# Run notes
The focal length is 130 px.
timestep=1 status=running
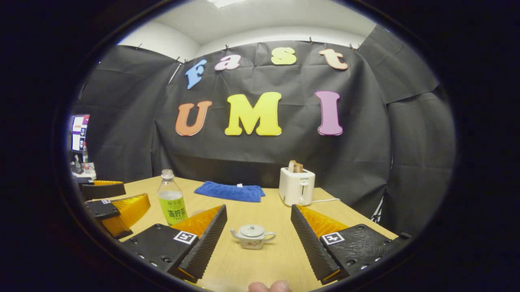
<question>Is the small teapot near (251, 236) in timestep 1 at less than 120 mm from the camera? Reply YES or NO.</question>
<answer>NO</answer>
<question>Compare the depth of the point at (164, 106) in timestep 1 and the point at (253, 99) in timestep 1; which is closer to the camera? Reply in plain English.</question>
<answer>The point at (253, 99) in timestep 1 is nearer the lens.</answer>
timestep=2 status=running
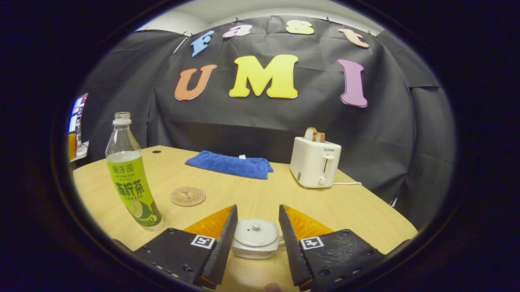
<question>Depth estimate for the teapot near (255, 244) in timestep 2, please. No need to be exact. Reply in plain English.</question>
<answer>I'd estimate 105 mm.</answer>
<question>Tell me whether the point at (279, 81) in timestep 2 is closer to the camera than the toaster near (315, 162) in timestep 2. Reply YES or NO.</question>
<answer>NO</answer>
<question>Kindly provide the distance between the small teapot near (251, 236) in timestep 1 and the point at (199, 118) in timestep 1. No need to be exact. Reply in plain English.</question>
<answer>approx 929 mm</answer>
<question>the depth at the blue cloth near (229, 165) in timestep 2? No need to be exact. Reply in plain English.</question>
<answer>It's 535 mm away.</answer>
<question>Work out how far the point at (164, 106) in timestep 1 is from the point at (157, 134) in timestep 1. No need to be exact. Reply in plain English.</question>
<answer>The distance is about 309 mm.</answer>
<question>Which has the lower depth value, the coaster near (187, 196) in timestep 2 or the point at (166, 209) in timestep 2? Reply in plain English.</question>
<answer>The point at (166, 209) in timestep 2.</answer>
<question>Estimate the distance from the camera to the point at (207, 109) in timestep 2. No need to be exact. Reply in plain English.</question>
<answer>Looks like 703 mm.</answer>
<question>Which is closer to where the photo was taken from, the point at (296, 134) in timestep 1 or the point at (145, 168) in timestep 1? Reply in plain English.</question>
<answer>Closer: the point at (296, 134) in timestep 1</answer>
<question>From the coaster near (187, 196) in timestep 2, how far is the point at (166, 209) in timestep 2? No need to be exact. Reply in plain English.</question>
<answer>Best guess: 76 mm.</answer>
